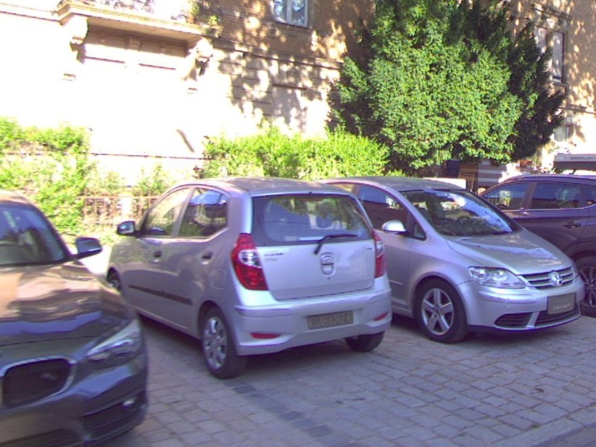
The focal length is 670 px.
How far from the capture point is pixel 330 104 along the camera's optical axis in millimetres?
19747

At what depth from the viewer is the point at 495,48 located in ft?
54.9

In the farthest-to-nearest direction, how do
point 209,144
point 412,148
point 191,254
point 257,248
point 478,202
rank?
point 412,148 → point 209,144 → point 478,202 → point 191,254 → point 257,248

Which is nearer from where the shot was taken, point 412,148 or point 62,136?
point 62,136

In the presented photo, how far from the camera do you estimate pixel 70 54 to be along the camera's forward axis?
1547 centimetres

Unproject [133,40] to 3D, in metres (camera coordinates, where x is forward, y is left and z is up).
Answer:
(16.32, 3.76, 4.11)

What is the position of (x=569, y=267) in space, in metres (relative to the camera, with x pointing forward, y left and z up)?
(6.40, -2.71, -0.44)

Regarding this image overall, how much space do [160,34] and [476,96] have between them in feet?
25.9

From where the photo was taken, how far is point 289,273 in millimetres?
5369

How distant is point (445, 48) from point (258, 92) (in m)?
5.29

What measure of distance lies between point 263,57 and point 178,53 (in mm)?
2500

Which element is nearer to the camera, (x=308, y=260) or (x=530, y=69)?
(x=308, y=260)

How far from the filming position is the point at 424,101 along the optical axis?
54.1ft

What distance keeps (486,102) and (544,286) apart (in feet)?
38.5

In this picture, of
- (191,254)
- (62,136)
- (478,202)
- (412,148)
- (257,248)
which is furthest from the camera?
(412,148)

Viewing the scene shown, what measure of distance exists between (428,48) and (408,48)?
0.62 meters

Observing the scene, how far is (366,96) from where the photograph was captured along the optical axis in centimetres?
1777

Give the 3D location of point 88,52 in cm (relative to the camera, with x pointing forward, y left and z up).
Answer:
(1599, 463, 374)

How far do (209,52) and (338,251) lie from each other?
12823 mm

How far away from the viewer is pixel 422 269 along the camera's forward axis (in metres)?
6.63

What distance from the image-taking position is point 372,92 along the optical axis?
1704 cm

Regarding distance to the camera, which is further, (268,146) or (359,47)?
(359,47)

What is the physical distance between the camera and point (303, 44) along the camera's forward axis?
19216mm
